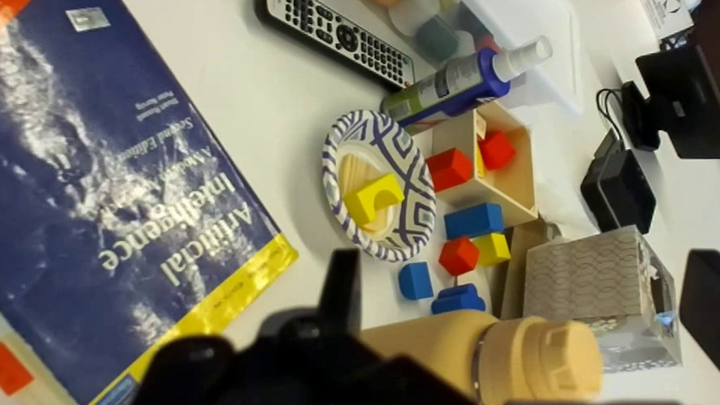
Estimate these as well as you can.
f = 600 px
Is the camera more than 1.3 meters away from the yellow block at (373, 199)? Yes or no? no
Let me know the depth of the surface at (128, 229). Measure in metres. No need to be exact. 0.38
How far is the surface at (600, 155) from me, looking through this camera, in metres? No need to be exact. 1.14
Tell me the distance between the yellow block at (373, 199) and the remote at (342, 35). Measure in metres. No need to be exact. 0.18
